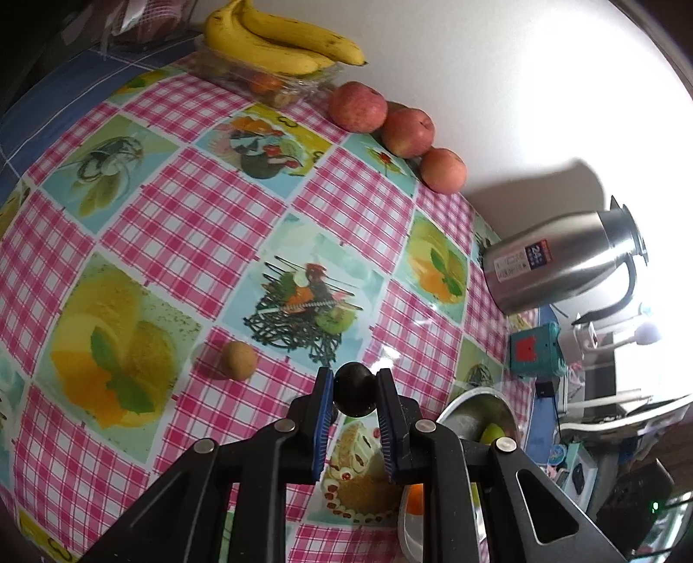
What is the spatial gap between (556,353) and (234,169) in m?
0.469

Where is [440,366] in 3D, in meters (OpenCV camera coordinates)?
(0.100, 0.069, 0.282)

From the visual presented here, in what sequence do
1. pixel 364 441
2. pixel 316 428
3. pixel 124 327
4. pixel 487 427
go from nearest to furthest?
pixel 316 428 → pixel 124 327 → pixel 364 441 → pixel 487 427

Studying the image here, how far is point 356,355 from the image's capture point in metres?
0.231

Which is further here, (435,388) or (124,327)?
(435,388)

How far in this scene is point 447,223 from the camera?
1.189 ft

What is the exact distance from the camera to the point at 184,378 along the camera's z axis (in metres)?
0.155

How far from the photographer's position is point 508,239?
369 millimetres

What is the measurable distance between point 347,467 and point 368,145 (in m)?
0.383

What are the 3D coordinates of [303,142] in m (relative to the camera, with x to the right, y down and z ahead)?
(-0.054, -0.183, 0.257)

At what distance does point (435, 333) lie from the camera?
28.9 cm

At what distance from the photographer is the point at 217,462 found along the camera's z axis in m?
0.060

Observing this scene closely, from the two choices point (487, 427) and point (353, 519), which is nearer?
point (353, 519)

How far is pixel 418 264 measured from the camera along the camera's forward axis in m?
0.299

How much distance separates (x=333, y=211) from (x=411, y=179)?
0.165 metres

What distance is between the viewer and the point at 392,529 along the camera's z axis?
200 millimetres

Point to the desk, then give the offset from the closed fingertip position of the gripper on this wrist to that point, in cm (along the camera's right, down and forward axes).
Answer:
(190, 225), offset (-12.9, -9.9, 4.9)

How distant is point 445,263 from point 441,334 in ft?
0.320
